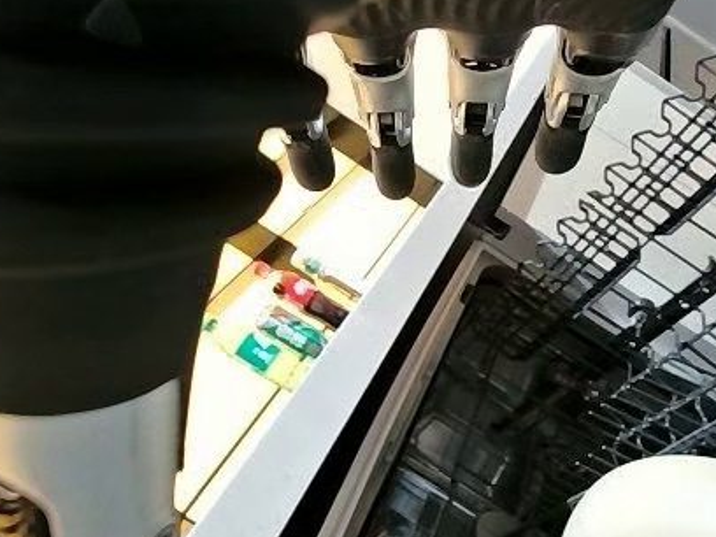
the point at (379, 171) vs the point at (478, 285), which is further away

The point at (478, 285).

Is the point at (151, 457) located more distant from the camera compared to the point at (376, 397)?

No.

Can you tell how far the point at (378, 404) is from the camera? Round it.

43 cm.

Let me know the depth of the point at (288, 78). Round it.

6 cm.

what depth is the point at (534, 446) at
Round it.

60 cm.

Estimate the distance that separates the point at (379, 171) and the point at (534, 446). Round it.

51 cm.

